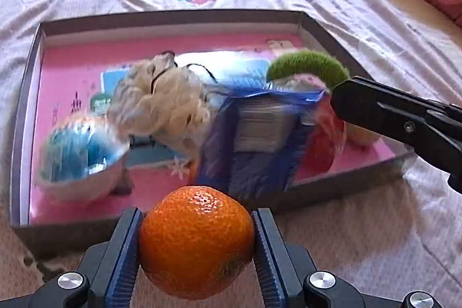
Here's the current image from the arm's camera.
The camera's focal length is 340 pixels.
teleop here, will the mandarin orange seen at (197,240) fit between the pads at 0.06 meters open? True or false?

True.

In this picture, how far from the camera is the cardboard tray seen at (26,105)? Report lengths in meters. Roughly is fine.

0.23 meters.

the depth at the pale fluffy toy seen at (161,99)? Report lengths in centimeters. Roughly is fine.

21 centimeters.

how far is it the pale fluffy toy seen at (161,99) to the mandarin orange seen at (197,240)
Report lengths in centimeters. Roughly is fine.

13 centimeters.

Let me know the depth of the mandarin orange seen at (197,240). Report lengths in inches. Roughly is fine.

4 inches.

